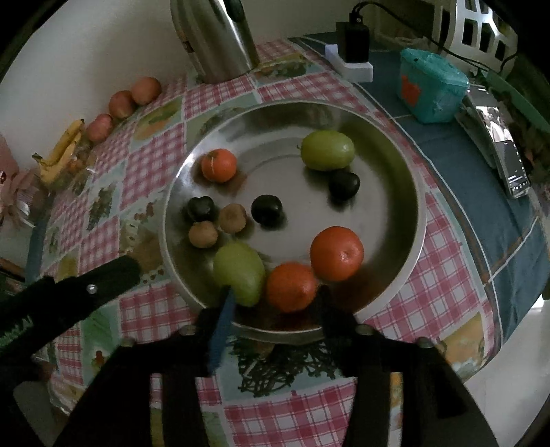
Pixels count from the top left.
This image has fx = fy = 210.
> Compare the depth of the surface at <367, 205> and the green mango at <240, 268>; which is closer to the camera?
That's the green mango at <240, 268>.
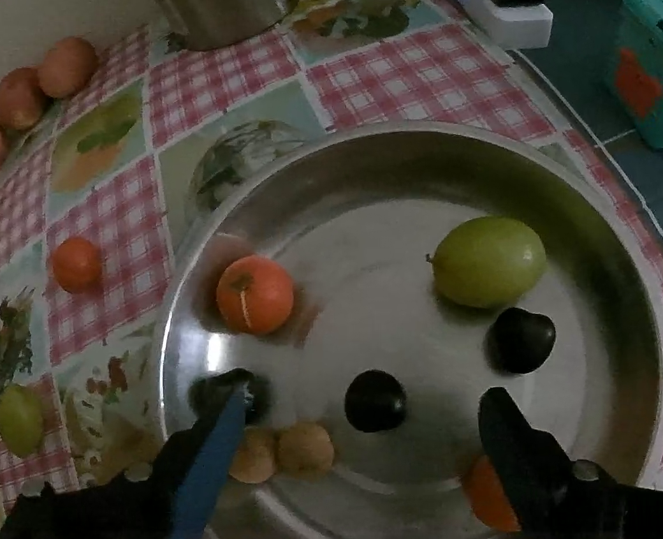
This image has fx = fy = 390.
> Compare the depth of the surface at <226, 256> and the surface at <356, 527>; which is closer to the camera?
That's the surface at <356, 527>.
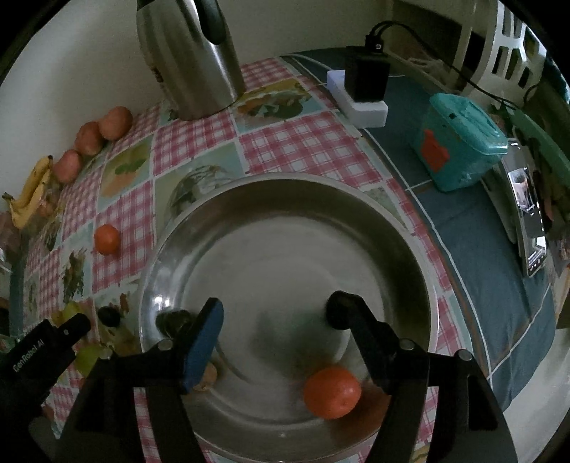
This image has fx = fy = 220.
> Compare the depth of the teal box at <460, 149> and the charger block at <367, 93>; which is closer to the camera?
That's the teal box.
